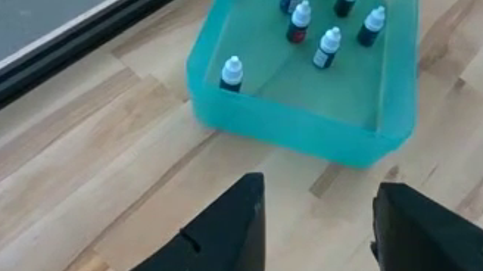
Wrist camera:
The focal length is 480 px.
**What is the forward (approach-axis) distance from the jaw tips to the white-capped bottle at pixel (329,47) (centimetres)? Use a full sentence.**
The remaining forward travel before the fingers are even with the white-capped bottle at pixel (329,47) is 30.9 centimetres.

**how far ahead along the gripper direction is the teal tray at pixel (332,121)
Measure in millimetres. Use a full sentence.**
Along the tool axis, the teal tray at pixel (332,121) sits beyond the tool tip by 227 millimetres.

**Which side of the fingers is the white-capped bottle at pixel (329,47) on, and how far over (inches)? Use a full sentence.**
The TCP must translate sideways to align with the white-capped bottle at pixel (329,47), by 1.1 inches right.

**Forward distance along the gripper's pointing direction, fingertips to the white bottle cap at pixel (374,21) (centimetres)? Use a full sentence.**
The approach depth from the fingertips to the white bottle cap at pixel (374,21) is about 34.1 centimetres.

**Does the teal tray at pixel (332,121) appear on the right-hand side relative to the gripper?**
yes

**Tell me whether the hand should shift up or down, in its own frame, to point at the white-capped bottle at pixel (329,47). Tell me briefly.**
It's down in the gripper's frame.

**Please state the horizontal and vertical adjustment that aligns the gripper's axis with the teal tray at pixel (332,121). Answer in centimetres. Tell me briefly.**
Move the gripper 2.5 centimetres right and 6.8 centimetres down.

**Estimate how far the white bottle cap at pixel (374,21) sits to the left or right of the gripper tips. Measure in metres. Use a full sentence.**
The side-to-side move that centers the gripper on the white bottle cap at pixel (374,21) is 0.073 metres right.

